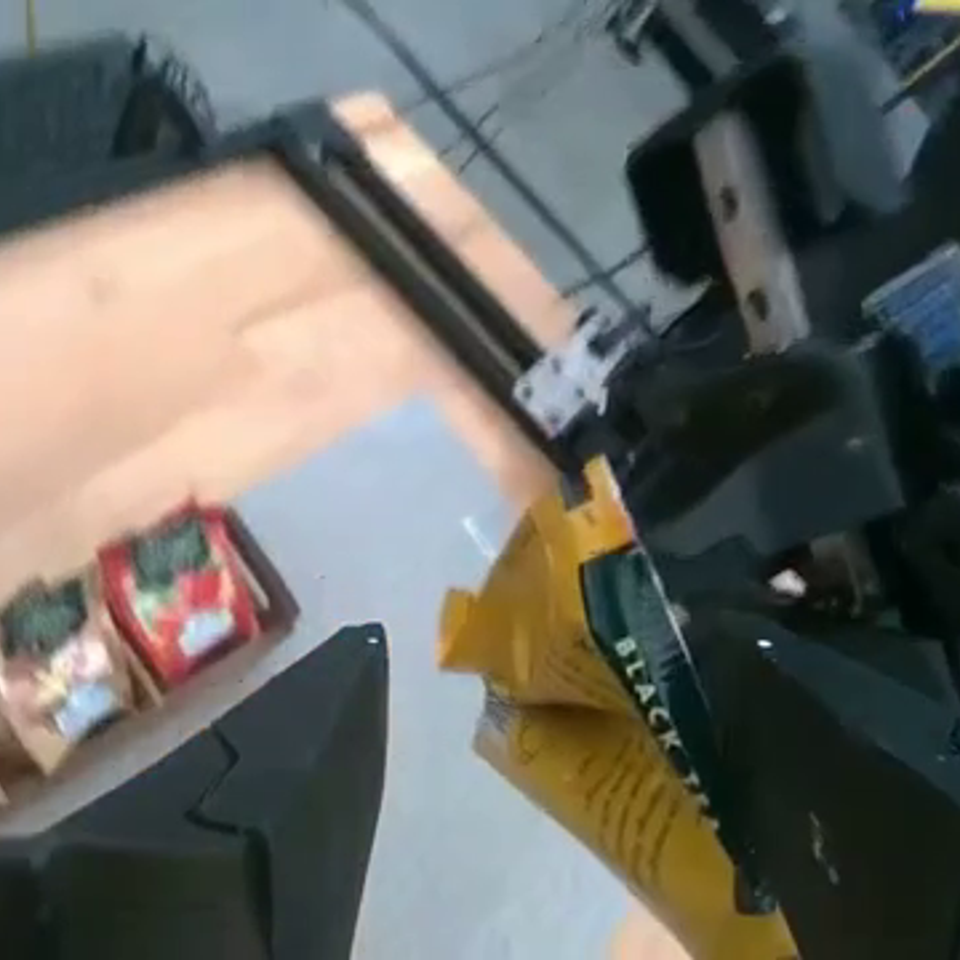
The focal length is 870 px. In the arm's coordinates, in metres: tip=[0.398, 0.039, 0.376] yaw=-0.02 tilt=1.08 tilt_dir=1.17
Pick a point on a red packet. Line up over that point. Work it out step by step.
Red packet: at (174, 577)
Where the gripper would land: (543, 639)
Error right in the picture ≈ 0.030 m, ignoring height (the point only appears left of the landing spot because of the viewpoint)
Error up in the picture ≈ 0.162 m
Picture right, in the arm's axes = (cos(yaw), sin(yaw)) = (cos(-0.02), sin(-0.02)) = (1.000, -0.020)
Picture up, in the arm's axes = (-sin(yaw), cos(yaw)) = (0.020, 1.000)
Move = error right × picture right + error up × picture up = 0.030 × (1.000, -0.020) + 0.162 × (0.020, 1.000) = (0.033, 0.161) m
Goal = tip + move = (0.398, 0.039) + (0.033, 0.161) = (0.431, 0.200) m
Distance to move = √(0.033² + 0.161²) = 0.164 m
Lined up already (within 0.02 m)? 0.164 ≥ 0.02, so no
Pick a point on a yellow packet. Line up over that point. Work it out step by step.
Yellow packet: at (577, 758)
Where the gripper would land: (543, 639)
Error right in the picture ≈ 0.011 m
Error up in the picture ≈ -0.011 m
Picture right, in the arm's axes = (cos(yaw), sin(yaw)) = (cos(-0.02), sin(-0.02)) = (1.000, -0.020)
Picture up, in the arm's axes = (-sin(yaw), cos(yaw)) = (0.020, 1.000)
Move = error right × picture right + error up × picture up = 0.011 × (1.000, -0.020) + (-0.011) × (0.020, 1.000) = (0.011, -0.011) m
Goal = tip + move = (0.398, 0.039) + (0.011, -0.011) = (0.409, 0.028) m
Distance to move = √(0.011² + (-0.011)²) = 0.016 m
Lined up already (within 0.02 m)? 0.016 < 0.02, so yes
